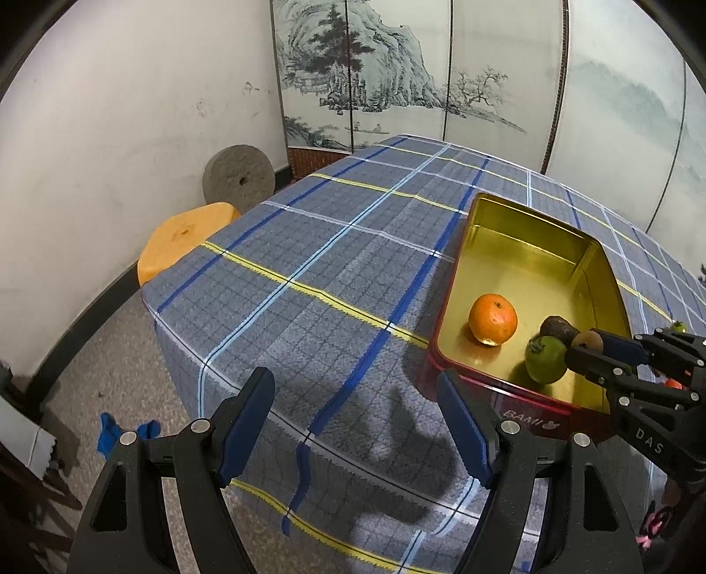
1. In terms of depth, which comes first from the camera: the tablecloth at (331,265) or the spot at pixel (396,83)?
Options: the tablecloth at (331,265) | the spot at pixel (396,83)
the tablecloth at (331,265)
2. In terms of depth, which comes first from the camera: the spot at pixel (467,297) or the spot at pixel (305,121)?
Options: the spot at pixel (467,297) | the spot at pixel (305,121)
the spot at pixel (467,297)
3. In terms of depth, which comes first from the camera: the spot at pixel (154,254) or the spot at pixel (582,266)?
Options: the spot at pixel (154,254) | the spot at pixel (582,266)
the spot at pixel (582,266)
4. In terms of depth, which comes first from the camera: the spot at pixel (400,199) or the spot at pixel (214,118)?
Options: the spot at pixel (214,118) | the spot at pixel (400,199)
the spot at pixel (400,199)
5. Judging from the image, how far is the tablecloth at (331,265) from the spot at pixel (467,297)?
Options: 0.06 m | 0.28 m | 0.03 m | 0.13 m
0.13 m
